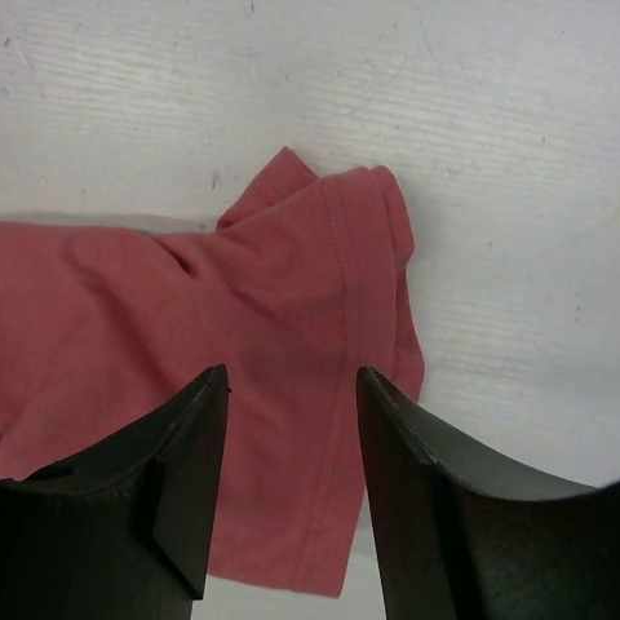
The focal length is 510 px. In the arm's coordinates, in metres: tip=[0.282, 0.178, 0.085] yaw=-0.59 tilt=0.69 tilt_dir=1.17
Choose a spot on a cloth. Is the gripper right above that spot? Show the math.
Cloth: pixel (25, 339)
Going straight down, the gripper lands at: (308, 344)
Offset right in the picture ≈ -0.110 m
Offset up in the picture ≈ 0.000 m
Picture right, in the arm's axes = (cos(yaw), sin(yaw)) = (cos(-0.59), sin(-0.59)) = (0.831, -0.556)
Picture up, in the arm's axes = (-sin(yaw), cos(yaw)) = (0.556, 0.831)
Move = offset right × picture right + offset up × picture up = -0.110 × (0.831, -0.556) + 0.000 × (0.556, 0.831) = (-0.091, 0.061) m
Goal = tip + move = (0.282, 0.178) + (-0.091, 0.061) = (0.191, 0.239) m
Distance to move = √((-0.091)² + 0.061²) = 0.110 m
Lined up (within 0.02 m)? 0.110 ≥ 0.02, so no
